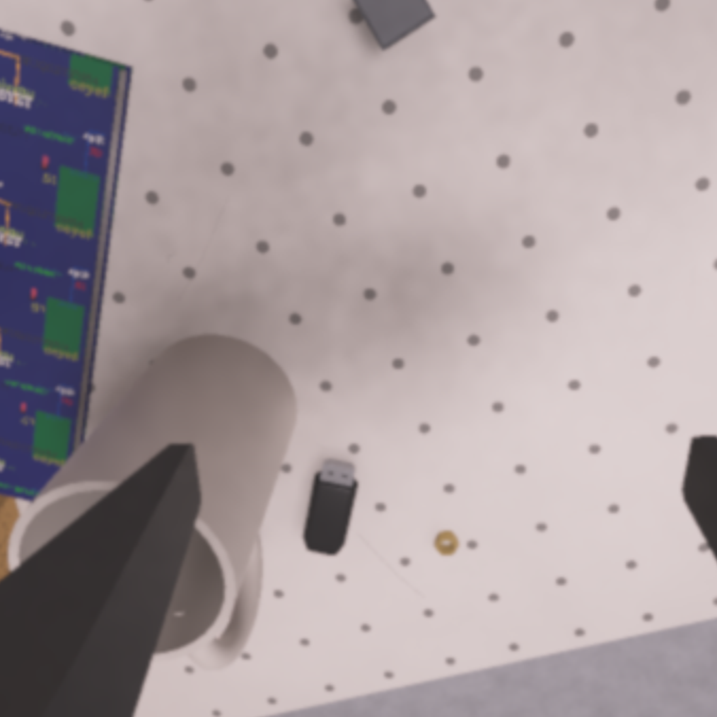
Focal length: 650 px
> Need to know: does aligning with the nut at (446, 537) require a leftward move of the jaws?
no
> Can you see if the mug at (236, 480) is left of the fingertips?
yes
> Along the approach axis only, how far from the fingertips to the cube at (393, 5)? A rough figure will do.
12 cm or so.
> what's the side-to-side gap from the fingers to the plug at (329, 508)
A rough figure will do.
Approximately 3 cm to the left.
